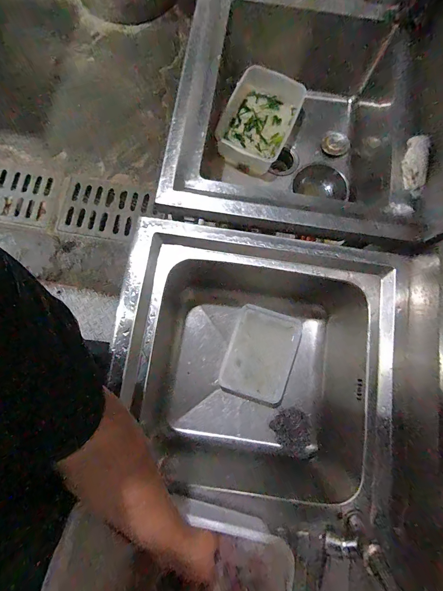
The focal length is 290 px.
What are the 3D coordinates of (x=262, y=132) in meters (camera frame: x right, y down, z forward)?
(0.120, -0.483, 0.868)

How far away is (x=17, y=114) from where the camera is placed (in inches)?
17.40

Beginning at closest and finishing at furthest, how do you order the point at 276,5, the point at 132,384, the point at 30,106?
the point at 30,106
the point at 132,384
the point at 276,5

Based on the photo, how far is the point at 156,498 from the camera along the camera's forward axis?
0.551 meters

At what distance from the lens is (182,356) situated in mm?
824

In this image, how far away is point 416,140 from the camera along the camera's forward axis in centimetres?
61.2

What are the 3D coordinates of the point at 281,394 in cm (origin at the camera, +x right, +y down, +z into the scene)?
(15.6, 25.9, 76.8)

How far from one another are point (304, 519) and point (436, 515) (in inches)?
8.92

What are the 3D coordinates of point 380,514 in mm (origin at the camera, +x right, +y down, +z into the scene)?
(287, 395, 531)

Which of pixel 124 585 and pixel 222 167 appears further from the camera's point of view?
pixel 222 167

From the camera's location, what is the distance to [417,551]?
1.488 ft

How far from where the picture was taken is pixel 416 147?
0.611 m

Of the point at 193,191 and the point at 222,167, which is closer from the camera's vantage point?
the point at 193,191

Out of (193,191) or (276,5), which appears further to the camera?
(276,5)

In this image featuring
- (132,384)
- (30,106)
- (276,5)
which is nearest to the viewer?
(30,106)

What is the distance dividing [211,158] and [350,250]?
0.464 m

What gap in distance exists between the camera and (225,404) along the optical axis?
81.5 centimetres

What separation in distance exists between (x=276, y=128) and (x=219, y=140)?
0.204m

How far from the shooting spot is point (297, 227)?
595mm

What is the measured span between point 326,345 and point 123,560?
0.623 metres

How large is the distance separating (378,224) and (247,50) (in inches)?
24.02

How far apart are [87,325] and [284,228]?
437mm

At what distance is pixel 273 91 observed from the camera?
86.4cm
